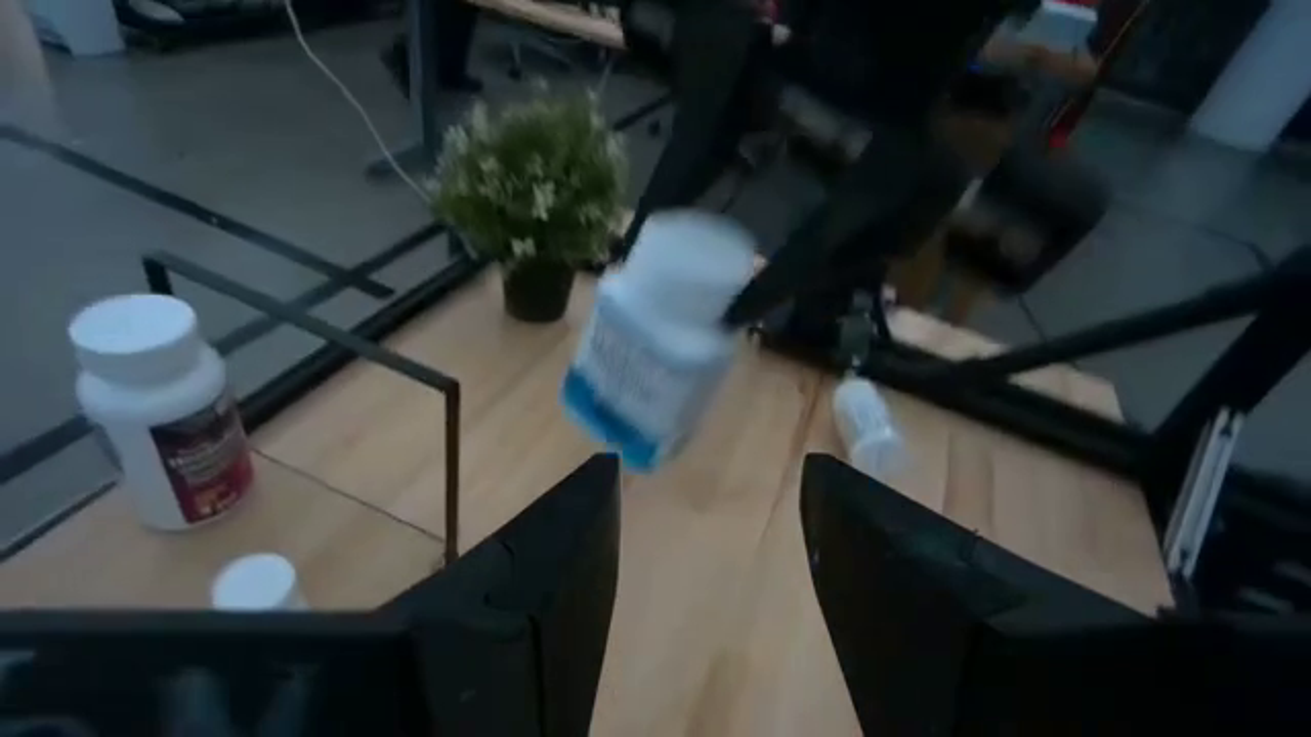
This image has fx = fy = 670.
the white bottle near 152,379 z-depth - 33 centimeters
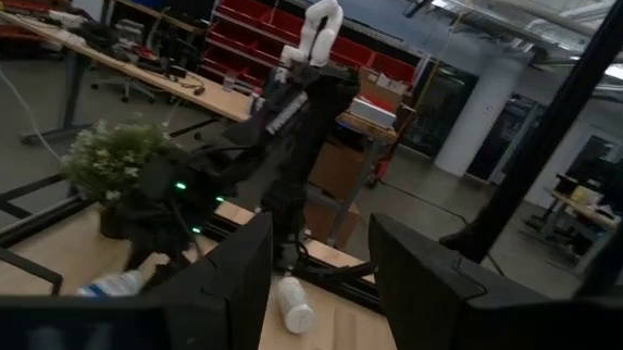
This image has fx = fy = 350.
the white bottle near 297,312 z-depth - 58 centimeters
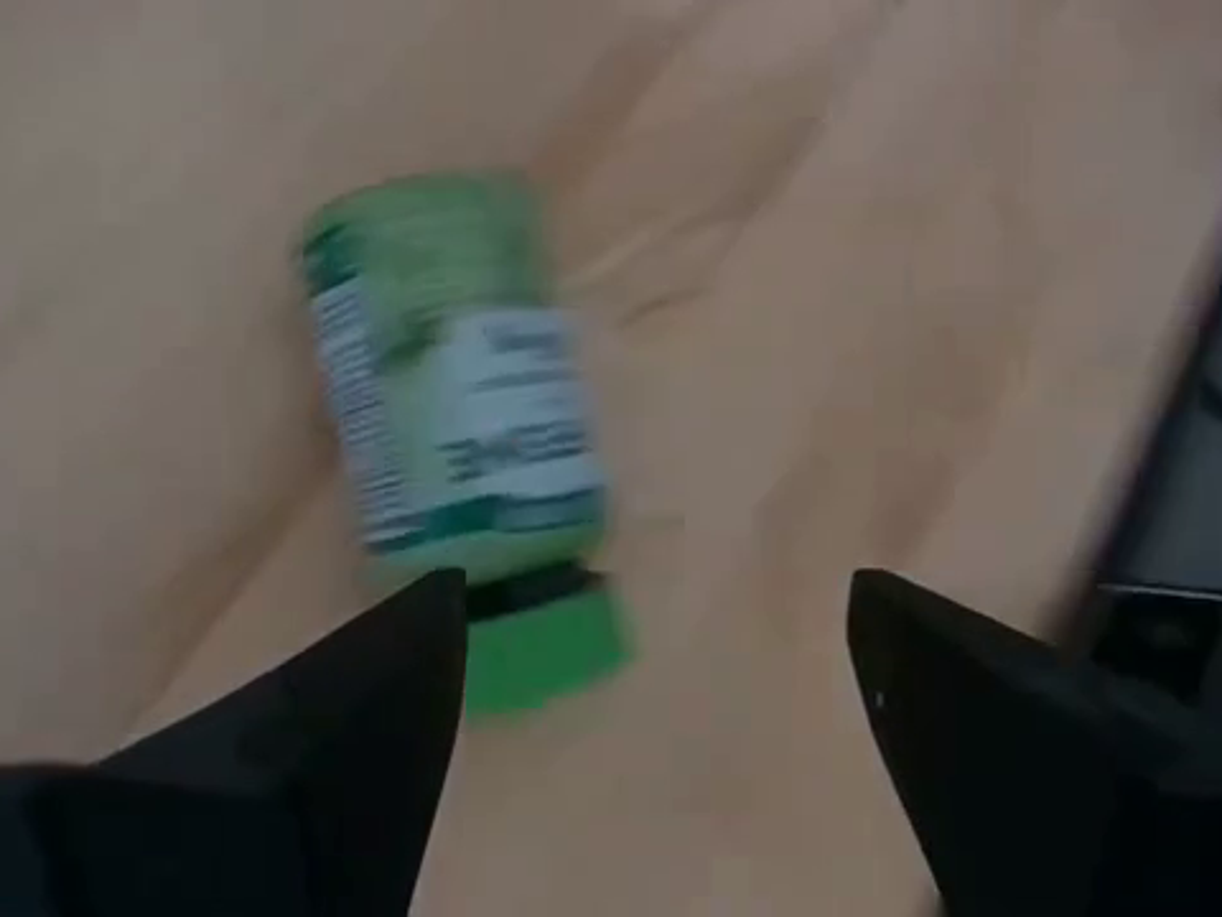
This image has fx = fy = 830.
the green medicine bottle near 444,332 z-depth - 15 centimeters
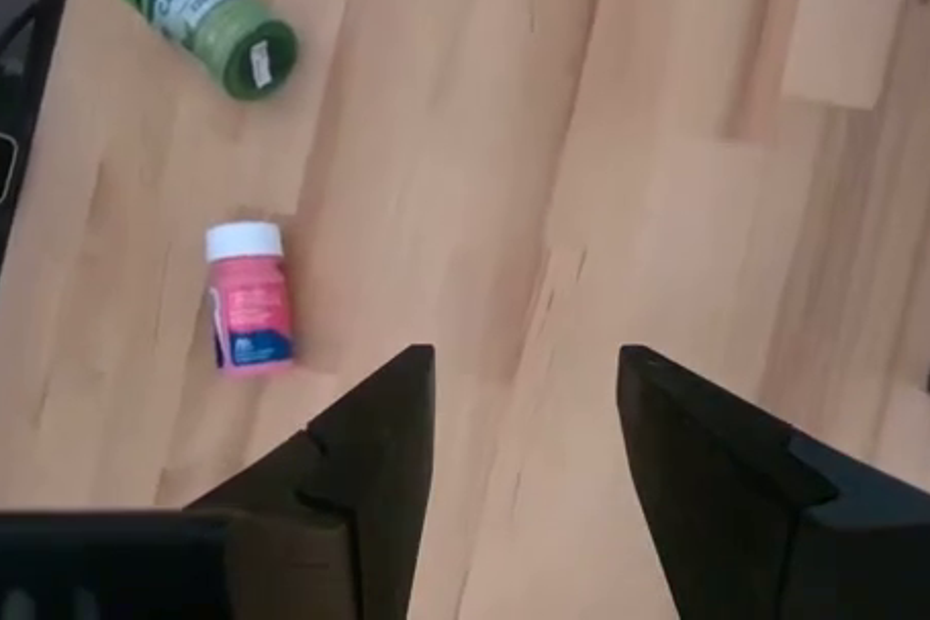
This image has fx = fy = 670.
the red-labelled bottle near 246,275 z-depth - 33 centimeters
